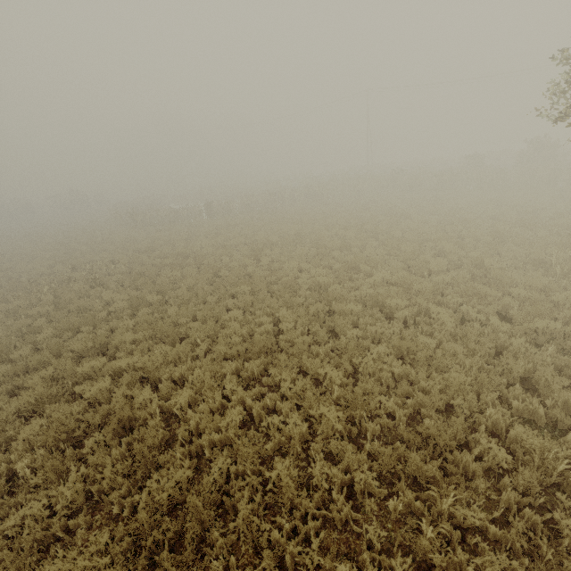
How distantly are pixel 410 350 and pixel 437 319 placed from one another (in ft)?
6.27

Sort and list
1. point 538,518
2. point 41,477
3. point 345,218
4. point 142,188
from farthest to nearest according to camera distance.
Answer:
point 142,188, point 345,218, point 41,477, point 538,518

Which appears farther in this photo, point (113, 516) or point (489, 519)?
point (113, 516)

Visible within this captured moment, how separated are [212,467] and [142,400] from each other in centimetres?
260

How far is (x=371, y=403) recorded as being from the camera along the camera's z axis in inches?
222

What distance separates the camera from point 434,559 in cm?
354

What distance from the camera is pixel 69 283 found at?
1445 cm

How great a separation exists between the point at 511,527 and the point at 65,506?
265 inches

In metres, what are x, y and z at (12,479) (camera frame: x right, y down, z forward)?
(-5.27, 3.74, 5.50)

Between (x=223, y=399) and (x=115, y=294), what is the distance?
357 inches

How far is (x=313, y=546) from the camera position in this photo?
355cm

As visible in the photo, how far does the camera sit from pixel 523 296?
833 centimetres

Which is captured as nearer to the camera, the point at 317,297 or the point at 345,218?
the point at 317,297

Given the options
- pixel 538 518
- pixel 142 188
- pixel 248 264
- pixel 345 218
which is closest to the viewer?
pixel 538 518

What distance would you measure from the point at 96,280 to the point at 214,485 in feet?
40.4

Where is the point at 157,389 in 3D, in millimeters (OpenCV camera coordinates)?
(-3262, 2648, 7273)

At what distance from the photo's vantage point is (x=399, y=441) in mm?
5254

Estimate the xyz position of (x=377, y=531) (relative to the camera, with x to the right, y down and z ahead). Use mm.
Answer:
(1248, 3323, 3859)

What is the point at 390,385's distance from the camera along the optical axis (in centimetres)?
637

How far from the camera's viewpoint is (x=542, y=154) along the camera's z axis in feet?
84.5

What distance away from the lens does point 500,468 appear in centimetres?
443
